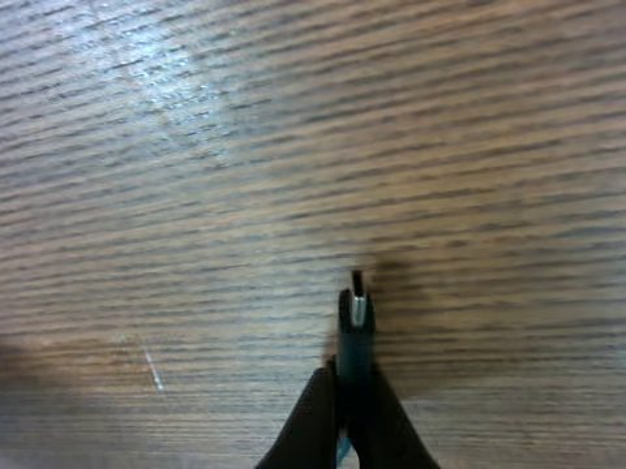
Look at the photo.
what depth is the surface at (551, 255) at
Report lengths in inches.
3 inches
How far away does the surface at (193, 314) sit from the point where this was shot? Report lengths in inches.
4 inches
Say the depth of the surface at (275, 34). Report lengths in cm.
7 centimetres
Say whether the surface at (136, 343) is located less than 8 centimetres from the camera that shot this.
No
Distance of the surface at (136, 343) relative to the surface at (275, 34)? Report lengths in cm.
8 centimetres
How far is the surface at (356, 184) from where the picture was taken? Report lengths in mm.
75 millimetres
